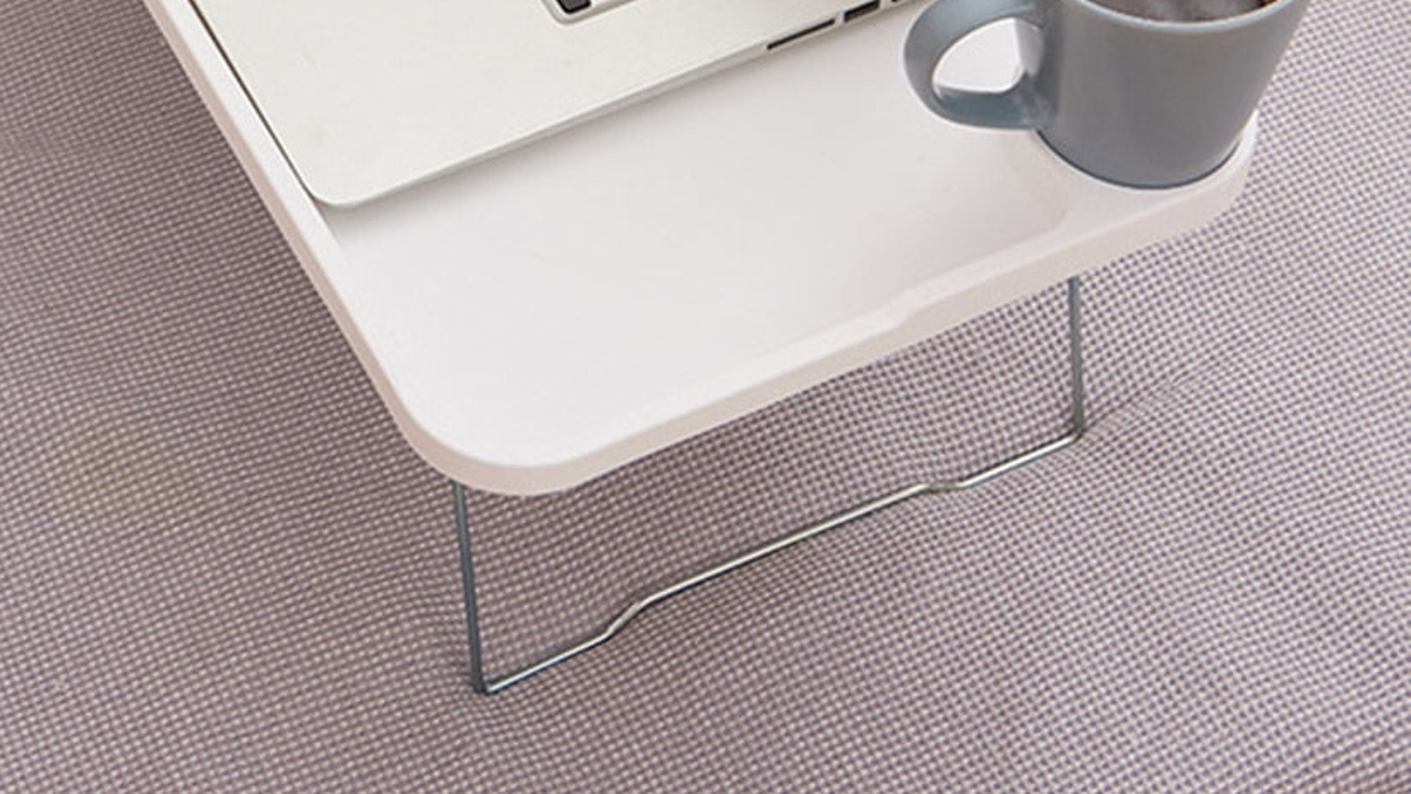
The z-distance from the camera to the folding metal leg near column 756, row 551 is 1.4 m.
